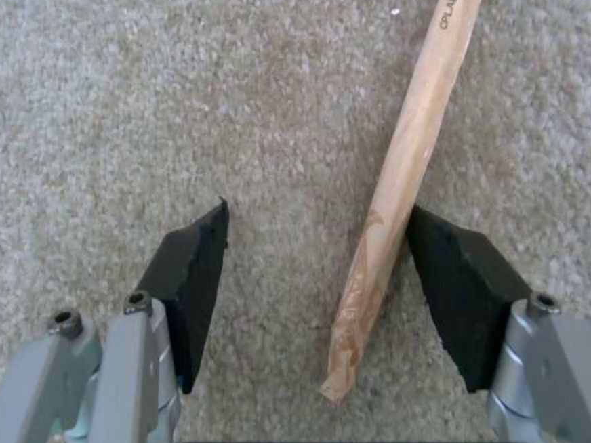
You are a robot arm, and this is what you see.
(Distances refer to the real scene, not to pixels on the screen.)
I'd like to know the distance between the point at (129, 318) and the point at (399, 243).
88 mm
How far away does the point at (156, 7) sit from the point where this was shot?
153 mm
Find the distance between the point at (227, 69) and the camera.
144 mm
